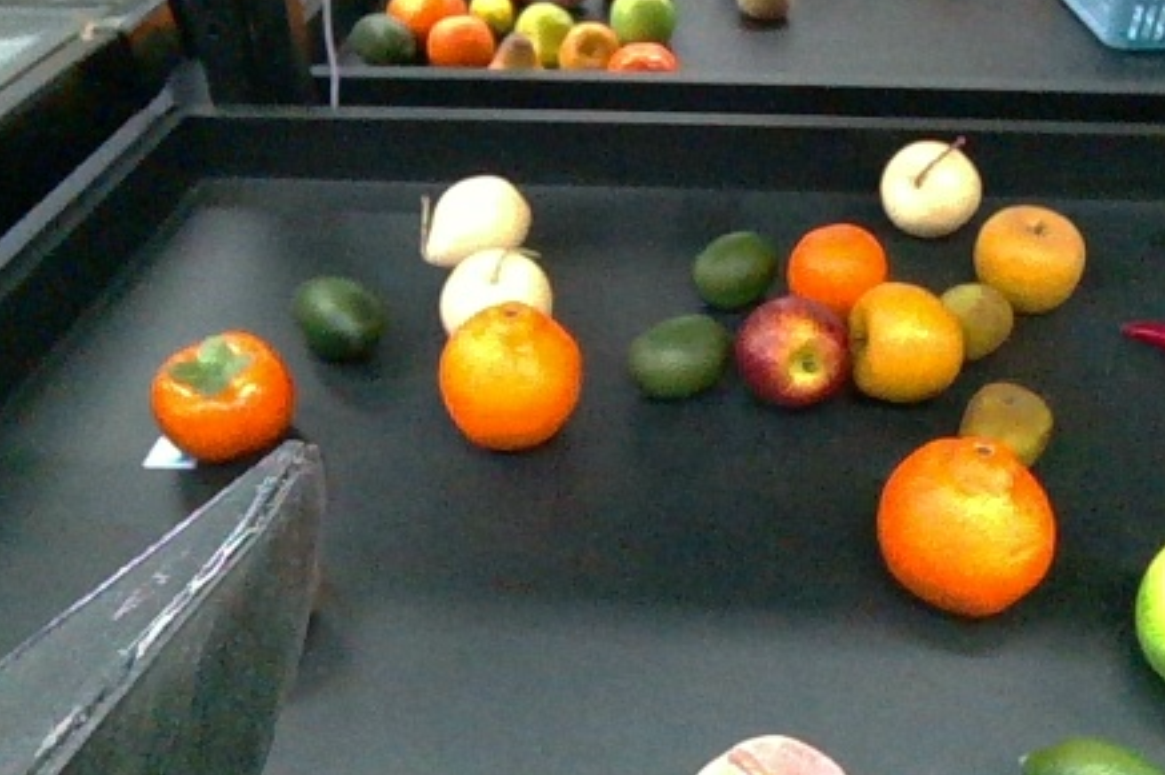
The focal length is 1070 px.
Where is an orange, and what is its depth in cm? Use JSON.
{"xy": [966, 528], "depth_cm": 58.0}
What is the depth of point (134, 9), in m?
1.114
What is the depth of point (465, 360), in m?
0.698
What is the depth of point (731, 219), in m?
1.002
